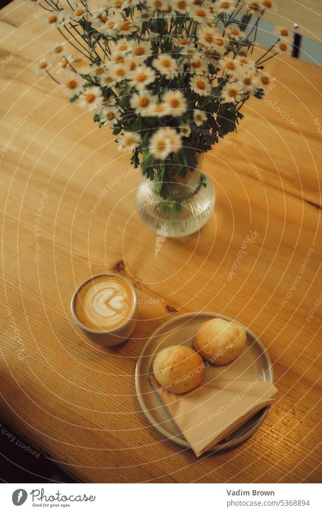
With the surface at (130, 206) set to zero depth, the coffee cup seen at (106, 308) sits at -17.1 centimeters.
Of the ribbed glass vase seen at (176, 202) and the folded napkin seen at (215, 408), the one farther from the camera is the ribbed glass vase.
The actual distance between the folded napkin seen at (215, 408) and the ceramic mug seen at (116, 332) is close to 15.6 centimeters.
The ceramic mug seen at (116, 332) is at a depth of 76.3 centimeters.
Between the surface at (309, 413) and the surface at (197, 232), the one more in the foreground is the surface at (309, 413).
